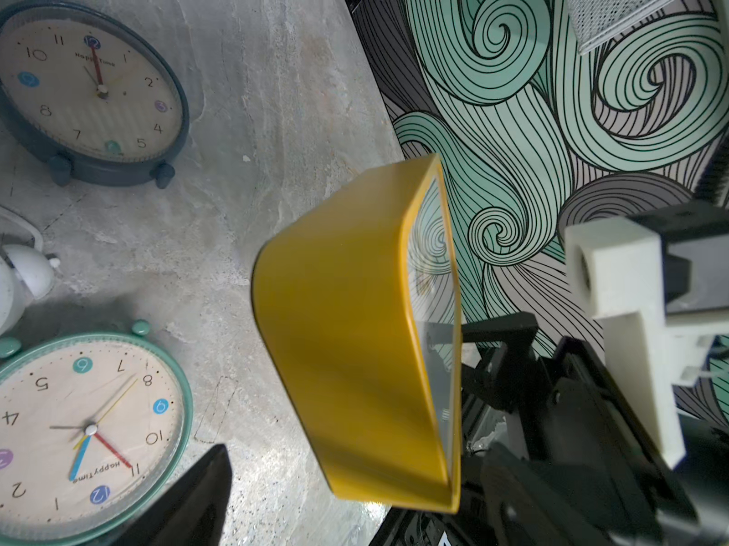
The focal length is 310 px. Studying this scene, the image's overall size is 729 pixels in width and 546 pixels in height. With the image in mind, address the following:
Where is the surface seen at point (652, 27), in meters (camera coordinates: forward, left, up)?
(0.390, -0.353, 0.283)

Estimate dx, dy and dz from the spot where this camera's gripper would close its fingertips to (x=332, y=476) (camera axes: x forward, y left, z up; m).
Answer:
(0.014, 0.009, -0.016)

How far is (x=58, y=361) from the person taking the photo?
0.654 feet

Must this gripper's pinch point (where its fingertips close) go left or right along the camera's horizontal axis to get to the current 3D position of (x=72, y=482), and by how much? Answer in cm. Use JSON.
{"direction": "left", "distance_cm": 19.0}

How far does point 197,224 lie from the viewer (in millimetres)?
303

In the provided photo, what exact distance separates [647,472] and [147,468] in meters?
0.296

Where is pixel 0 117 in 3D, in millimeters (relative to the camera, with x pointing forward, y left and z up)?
(215, 262, 106)

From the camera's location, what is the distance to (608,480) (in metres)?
0.116

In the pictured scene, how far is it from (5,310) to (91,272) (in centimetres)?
6.3

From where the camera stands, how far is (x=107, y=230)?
0.253m

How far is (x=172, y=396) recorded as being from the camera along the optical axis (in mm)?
240

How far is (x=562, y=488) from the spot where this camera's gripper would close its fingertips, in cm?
8.4

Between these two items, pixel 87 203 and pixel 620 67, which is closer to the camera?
pixel 87 203

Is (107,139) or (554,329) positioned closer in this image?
(107,139)

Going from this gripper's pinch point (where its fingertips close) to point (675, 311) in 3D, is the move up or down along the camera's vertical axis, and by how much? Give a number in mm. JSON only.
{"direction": "up", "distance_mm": 40}

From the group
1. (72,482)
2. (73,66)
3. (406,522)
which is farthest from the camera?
(406,522)

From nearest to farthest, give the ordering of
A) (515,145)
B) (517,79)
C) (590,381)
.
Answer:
(590,381)
(517,79)
(515,145)

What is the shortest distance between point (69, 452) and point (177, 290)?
0.131 m

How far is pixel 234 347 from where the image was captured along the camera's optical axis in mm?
305

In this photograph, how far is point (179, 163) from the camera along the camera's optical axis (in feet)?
0.989

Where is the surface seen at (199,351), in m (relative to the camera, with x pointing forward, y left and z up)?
(0.284, 0.156, -0.069)

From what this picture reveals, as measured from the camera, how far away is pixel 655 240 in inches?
4.18

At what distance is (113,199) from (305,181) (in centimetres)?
20.6

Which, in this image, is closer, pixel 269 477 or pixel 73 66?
pixel 73 66

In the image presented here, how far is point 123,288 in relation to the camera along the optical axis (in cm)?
25.3

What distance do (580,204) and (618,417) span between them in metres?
0.465

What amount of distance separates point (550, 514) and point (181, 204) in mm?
337
